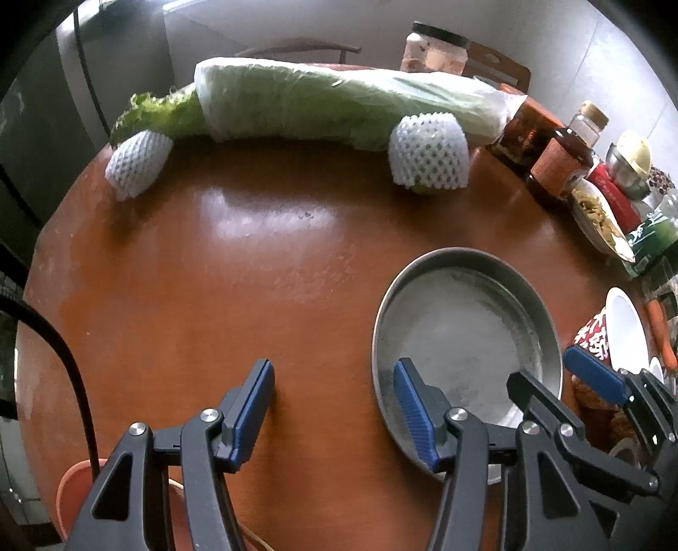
Locate the brown round table and estimate the distance from the camera (millimeters). If it isn't there, say skip. -> (237,271), 150 millimetres
In this picture, how far from the camera is the round metal plate? [millimeters]
If it isn't there, say skip. -> 145 millimetres
Please tell me the depth of the wrapped cabbage @ (339,101) as seen from the camera. [millimeters]
If it isn't there, say skip. -> 157 millimetres
